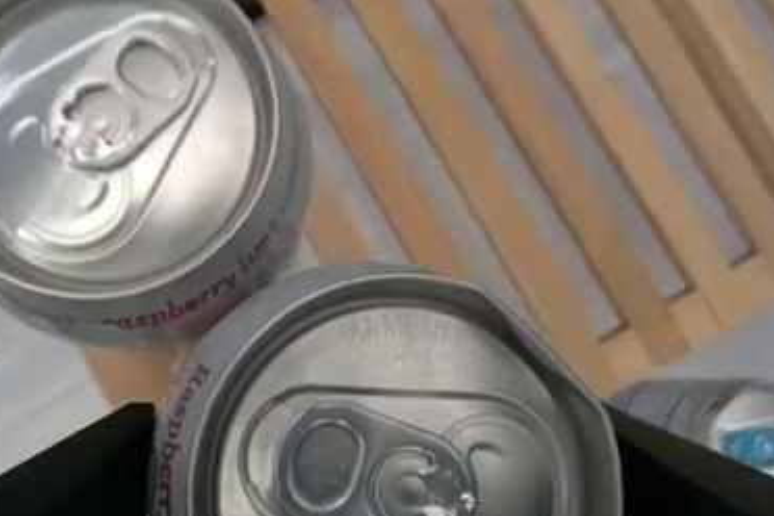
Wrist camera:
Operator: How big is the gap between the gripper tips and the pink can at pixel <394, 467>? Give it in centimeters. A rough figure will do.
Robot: around 3 cm
